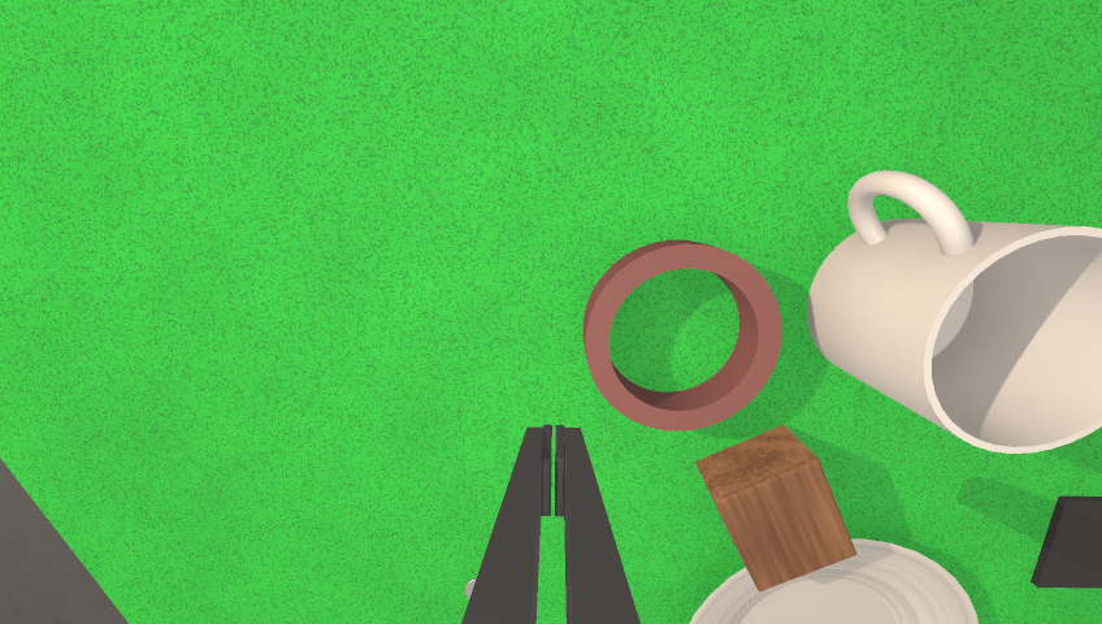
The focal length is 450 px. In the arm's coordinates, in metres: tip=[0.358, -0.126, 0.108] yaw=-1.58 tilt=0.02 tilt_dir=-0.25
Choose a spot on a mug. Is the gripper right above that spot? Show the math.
Mug: at (993, 334)
Going straight down, the gripper lands at: (554, 314)
Gap right in the picture ≈ 0.223 m
Gap up in the picture ≈ -0.004 m
Picture right, in the arm's axes = (cos(yaw), sin(yaw)) = (cos(-1.58), sin(-1.58)) = (-0.009, -1.000)
Picture up, in the arm's axes = (-sin(yaw), cos(yaw)) = (1.000, -0.009)
Move = gap right × picture right + gap up × picture up = 0.223 × (-0.009, -1.000) + (-0.004) × (1.000, -0.009) = (-0.006, -0.223) m
New position = tip + move = (0.358, -0.126) + (-0.006, -0.223) = (0.352, -0.349) m
Length of the move = √((-0.006)² + (-0.223)²) = 0.223 m
Lined up (within 0.02 m)? 0.223 ≥ 0.02, so no
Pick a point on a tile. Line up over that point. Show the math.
Tile: at (1072, 545)
Going straight down, the gripper lands at: (554, 314)
Gap right in the picture ≈ 0.323 m
Gap up in the picture ≈ -0.145 m
Picture right, in the arm's axes = (cos(yaw), sin(yaw)) = (cos(-1.58), sin(-1.58)) = (-0.009, -1.000)
Picture up, in the arm's axes = (-sin(yaw), cos(yaw)) = (1.000, -0.009)
Move = gap right × picture right + gap up × picture up = 0.323 × (-0.009, -1.000) + (-0.145) × (1.000, -0.009) = (-0.148, -0.322) m
New position = tip + move = (0.358, -0.126) + (-0.148, -0.322) = (0.210, -0.448) m
Length of the move = √((-0.148)² + (-0.322)²) = 0.354 m
Lined up already (within 0.02 m)? 0.354 ≥ 0.02, so no
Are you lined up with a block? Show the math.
Block: at (776, 507)
Going straight down, the gripper lands at: (554, 314)
Gap right in the picture ≈ 0.116 m
Gap up in the picture ≈ -0.093 m
Picture right, in the arm's axes = (cos(yaw), sin(yaw)) = (cos(-1.58), sin(-1.58)) = (-0.009, -1.000)
Picture up, in the arm's axes = (-sin(yaw), cos(yaw)) = (1.000, -0.009)
Move = gap right × picture right + gap up × picture up = 0.116 × (-0.009, -1.000) + (-0.093) × (1.000, -0.009) = (-0.094, -0.115) m
New position = tip + move = (0.358, -0.126) + (-0.094, -0.115) = (0.264, -0.241) m
Length of the move = √((-0.094)² + (-0.115)²) = 0.149 m
Lined up (within 0.02 m)? 0.149 ≥ 0.02, so no
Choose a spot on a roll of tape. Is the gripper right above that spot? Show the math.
Roll of tape: at (720, 386)
Going straight down, the gripper lands at: (554, 314)
Gap right in the picture ≈ 0.090 m
Gap up in the picture ≈ -0.037 m
Picture right, in the arm's axes = (cos(yaw), sin(yaw)) = (cos(-1.58), sin(-1.58)) = (-0.009, -1.000)
Picture up, in the arm's axes = (-sin(yaw), cos(yaw)) = (1.000, -0.009)
Move = gap right × picture right + gap up × picture up = 0.090 × (-0.009, -1.000) + (-0.037) × (1.000, -0.009) = (-0.038, -0.090) m
New position = tip + move = (0.358, -0.126) + (-0.038, -0.090) = (0.320, -0.216) m
Length of the move = √((-0.038)² + (-0.090)²) = 0.098 m
Lined up (within 0.02 m)? 0.098 ≥ 0.02, so no
